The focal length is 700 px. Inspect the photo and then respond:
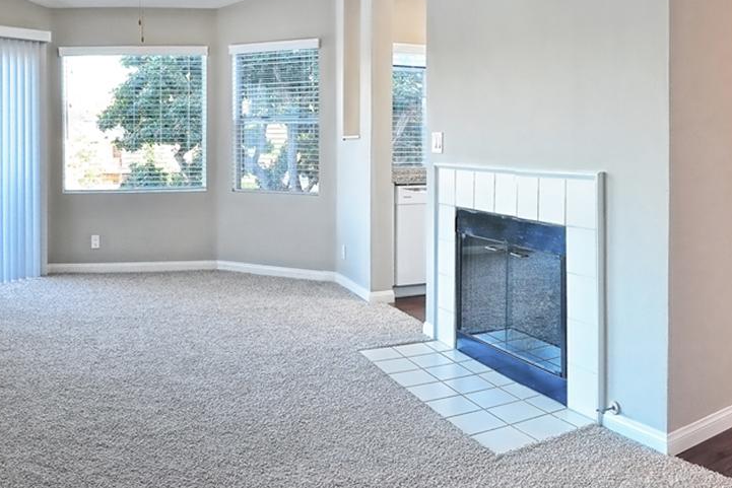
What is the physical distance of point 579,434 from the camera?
2.95m

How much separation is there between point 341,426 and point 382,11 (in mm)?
3265

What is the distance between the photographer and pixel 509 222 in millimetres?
3602

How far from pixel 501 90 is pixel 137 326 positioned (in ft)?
9.02

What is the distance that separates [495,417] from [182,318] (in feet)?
8.20

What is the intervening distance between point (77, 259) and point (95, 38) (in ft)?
6.88

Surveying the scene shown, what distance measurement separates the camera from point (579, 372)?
3169mm

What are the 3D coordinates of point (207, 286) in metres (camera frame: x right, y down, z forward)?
(-1.36, 0.36, 5.90)

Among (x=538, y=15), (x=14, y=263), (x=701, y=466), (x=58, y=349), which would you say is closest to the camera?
(x=701, y=466)

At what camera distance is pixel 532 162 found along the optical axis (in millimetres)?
3375

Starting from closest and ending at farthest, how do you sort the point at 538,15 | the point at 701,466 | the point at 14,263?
the point at 701,466 → the point at 538,15 → the point at 14,263

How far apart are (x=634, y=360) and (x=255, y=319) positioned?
2.65 meters

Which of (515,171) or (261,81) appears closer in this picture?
(515,171)

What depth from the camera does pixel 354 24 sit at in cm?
563

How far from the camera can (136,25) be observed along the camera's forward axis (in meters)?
6.35

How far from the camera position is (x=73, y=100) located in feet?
20.7

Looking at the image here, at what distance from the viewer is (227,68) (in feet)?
21.2

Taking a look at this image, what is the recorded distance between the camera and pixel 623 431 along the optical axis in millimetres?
2962

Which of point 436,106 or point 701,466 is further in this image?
point 436,106

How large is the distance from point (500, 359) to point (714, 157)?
1.45m

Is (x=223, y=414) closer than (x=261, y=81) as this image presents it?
Yes

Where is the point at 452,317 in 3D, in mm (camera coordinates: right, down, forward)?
(495, 423, 4163)

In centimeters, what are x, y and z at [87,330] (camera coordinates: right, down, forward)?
(-181, 56, 443)
